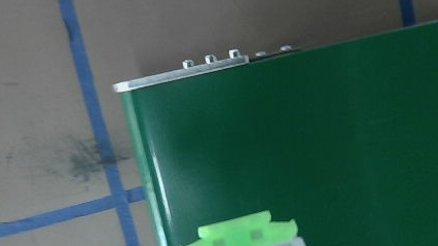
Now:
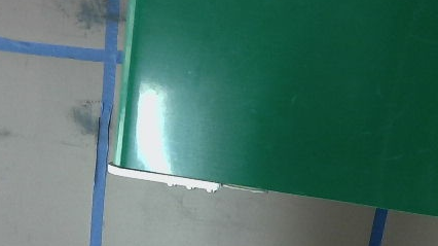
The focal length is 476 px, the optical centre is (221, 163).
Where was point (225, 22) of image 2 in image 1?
[243, 135]
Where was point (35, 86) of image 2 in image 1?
out of view
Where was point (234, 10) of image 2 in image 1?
[248, 121]
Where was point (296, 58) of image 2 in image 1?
[326, 144]
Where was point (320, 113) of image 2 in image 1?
[369, 188]
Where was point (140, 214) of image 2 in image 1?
out of view
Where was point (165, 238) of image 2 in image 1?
out of view
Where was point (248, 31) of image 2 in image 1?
[269, 136]
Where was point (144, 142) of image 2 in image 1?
out of view
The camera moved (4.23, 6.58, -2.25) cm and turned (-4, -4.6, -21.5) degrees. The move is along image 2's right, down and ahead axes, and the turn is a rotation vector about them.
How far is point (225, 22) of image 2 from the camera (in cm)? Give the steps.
Match in image 1: (243, 135)
Lens distortion: small
Corrected for the turn = (243, 135) rotated by (4, 4.6, 21.5) degrees = (296, 119)
Disparity in y = 119 − 22 = 97 px
Pixels from centre = 119 − 163 = -44 px
Depth = (focal length × move down − pixels from centre × move ahead) / disparity = (476 × 6.58 − (-44) × (-2.25)) / 97 = (3132.08 − 99) / 97 = 3033.08 / 97 = 31.3 cm
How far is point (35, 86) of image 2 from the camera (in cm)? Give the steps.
Match in image 1: out of view, so can't triangulate
Depth by eye ≈ 40.2 cm
